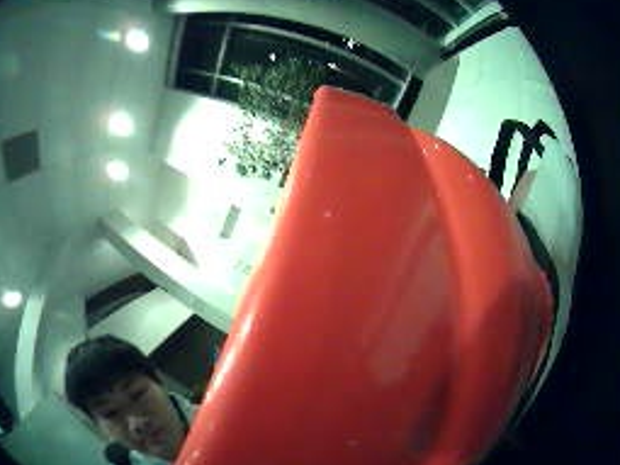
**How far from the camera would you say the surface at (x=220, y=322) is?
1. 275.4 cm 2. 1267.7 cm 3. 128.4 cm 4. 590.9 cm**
1

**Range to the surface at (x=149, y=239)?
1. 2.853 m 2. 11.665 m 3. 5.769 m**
1

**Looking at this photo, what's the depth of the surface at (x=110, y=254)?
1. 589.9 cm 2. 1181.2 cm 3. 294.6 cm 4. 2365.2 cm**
3

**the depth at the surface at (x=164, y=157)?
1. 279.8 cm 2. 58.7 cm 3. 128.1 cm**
1

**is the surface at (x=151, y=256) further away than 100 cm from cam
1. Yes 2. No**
1

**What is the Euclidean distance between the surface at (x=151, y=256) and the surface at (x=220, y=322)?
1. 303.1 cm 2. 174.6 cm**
2

